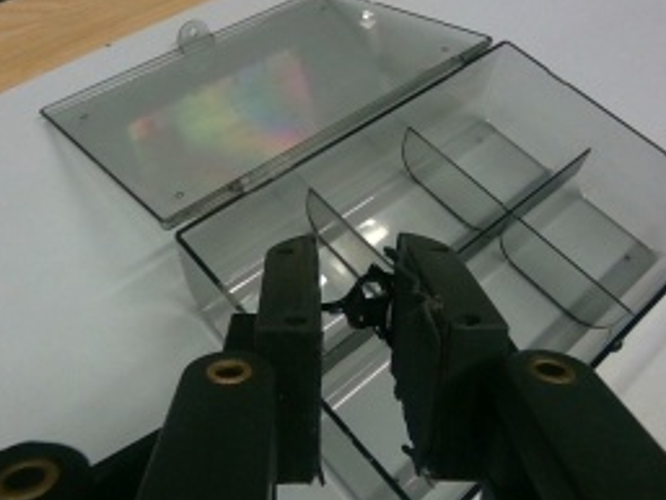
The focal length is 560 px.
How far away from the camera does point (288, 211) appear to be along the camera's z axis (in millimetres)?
235

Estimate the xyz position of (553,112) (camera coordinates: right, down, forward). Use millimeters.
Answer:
(101, -63, 267)

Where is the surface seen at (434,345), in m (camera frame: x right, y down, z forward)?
(0.014, 0.014, 0.081)

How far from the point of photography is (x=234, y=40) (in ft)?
1.030

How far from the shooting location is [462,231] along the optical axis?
0.838 ft

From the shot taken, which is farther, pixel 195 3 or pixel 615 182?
pixel 195 3

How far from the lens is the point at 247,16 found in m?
0.328

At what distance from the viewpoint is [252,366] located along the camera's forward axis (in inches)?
2.85

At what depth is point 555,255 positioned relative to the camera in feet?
0.764

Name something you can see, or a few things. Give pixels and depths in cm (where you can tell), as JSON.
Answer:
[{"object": "clear box", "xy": [581, 174]}, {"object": "dividers", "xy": [343, 231], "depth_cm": 23.5}]

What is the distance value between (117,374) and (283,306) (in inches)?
5.87

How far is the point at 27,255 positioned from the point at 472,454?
211 millimetres

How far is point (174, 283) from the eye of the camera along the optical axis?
0.230 meters

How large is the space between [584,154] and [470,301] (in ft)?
0.673

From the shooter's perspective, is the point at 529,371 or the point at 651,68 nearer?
the point at 529,371

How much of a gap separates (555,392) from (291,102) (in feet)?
0.810

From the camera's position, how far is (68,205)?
245 mm

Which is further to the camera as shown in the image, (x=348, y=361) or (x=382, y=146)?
(x=382, y=146)
